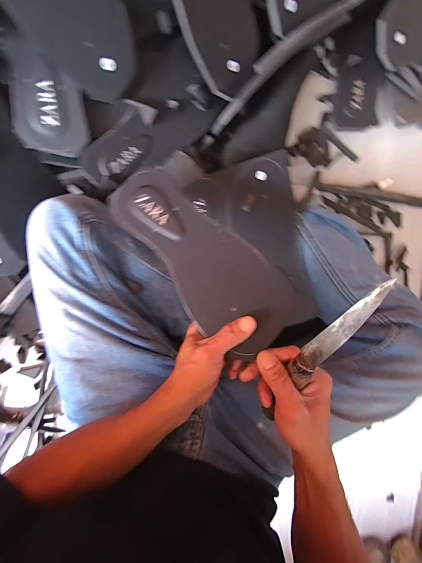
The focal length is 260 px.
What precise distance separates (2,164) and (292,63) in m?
0.42

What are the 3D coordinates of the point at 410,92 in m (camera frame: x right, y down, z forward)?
(0.344, -0.327, 0.445)

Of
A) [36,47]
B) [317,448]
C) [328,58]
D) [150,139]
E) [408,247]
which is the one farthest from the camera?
[408,247]

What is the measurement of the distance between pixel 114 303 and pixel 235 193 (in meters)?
0.23

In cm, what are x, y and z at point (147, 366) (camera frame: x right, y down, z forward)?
(-8.8, 11.9, 35.9)

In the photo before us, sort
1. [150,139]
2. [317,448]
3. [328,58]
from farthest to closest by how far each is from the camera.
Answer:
[328,58]
[150,139]
[317,448]

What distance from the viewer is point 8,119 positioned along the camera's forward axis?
0.998ft

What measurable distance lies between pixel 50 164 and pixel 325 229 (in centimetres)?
40.7

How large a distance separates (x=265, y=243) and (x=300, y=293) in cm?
9.3

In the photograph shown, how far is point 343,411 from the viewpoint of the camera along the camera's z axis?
358mm

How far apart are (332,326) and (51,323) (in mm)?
337

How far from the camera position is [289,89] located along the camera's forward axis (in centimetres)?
38.4

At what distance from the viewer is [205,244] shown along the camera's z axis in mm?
295

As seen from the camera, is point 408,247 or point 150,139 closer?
point 150,139

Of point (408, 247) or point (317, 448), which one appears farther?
point (408, 247)

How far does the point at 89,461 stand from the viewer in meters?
0.27

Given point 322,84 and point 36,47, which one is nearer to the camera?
point 36,47

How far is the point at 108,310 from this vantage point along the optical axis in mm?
338

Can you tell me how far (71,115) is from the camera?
1.048ft

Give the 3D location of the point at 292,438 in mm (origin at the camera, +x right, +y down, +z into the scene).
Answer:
(78, 151, 246)

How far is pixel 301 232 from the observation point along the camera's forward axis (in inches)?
15.53

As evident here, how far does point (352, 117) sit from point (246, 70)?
0.22 m

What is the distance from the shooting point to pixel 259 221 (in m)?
0.38
